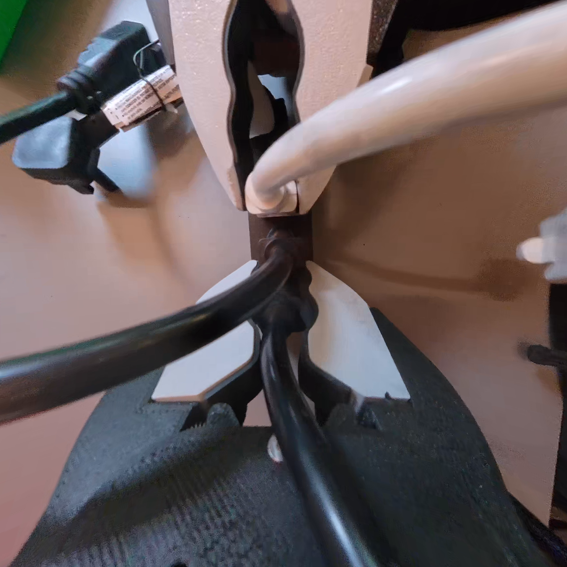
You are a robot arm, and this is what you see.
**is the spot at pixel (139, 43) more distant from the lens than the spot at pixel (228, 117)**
yes

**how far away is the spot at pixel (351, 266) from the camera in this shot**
17.5cm

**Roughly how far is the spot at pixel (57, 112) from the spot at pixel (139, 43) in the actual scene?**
6.7cm

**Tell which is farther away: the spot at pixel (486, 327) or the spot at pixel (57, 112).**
the spot at pixel (486, 327)

